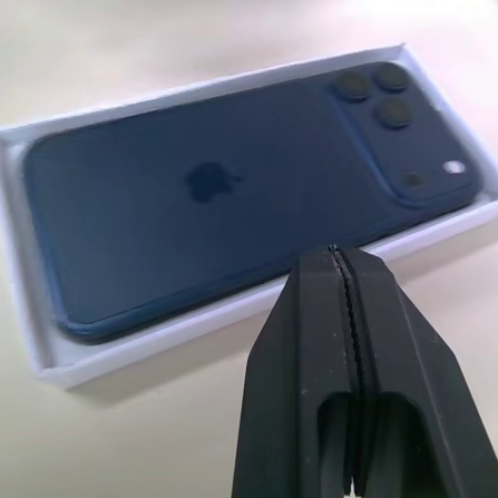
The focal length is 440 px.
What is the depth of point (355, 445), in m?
0.062
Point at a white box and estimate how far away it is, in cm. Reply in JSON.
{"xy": [60, 361], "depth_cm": 12.2}
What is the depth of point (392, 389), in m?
0.058
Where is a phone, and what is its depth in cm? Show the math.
Location: (345, 147)
Edges: (39, 247), (461, 146)
Size in the image = √((461 − 39)² + (247 − 146)²) = 434 px
Physical size ≈ 15.3 cm
Distance = focal length × physical size ÷ size in the image = 440 × 15.3 ÷ 434 = 15.5 cm
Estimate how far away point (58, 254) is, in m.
0.127
